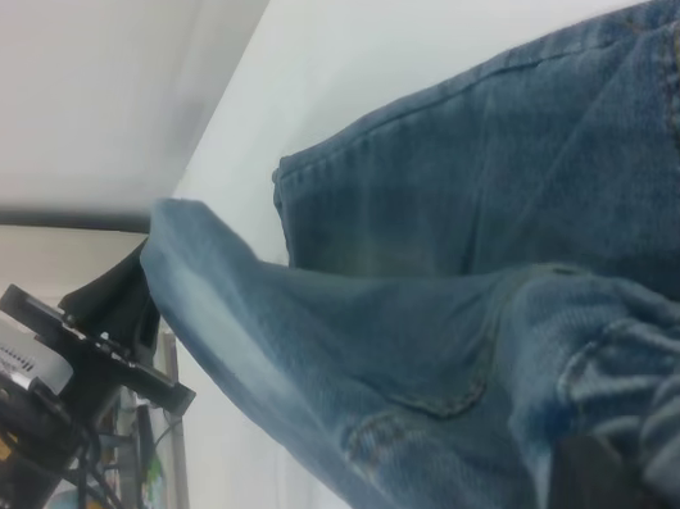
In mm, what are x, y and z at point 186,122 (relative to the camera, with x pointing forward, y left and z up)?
(888, 173, 149)

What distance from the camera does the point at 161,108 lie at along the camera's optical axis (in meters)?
0.85

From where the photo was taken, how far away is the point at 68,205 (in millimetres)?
1048

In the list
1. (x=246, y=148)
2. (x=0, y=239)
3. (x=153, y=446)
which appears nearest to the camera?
(x=246, y=148)

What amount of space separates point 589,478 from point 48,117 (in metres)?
0.82

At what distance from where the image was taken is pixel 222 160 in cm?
74.2

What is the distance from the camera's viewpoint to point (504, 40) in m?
0.31

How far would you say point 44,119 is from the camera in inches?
32.78

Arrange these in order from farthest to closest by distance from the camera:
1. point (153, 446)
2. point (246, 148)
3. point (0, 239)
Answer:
1. point (153, 446)
2. point (0, 239)
3. point (246, 148)

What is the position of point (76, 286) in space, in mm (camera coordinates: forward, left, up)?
(1031, 347, -43)

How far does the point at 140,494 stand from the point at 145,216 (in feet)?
3.29

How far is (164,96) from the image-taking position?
0.83 m

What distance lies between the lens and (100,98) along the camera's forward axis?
0.81 metres

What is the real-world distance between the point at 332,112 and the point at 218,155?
0.994 feet

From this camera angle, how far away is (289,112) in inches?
22.01

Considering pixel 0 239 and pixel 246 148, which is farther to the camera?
pixel 0 239

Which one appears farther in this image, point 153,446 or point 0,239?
point 153,446

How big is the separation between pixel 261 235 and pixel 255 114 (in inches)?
3.86

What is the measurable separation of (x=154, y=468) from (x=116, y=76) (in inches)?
46.36

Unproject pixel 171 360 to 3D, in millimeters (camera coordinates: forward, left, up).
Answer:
(964, 209, -132)

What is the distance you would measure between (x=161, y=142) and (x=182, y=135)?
0.03m

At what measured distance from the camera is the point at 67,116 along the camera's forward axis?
2.741ft
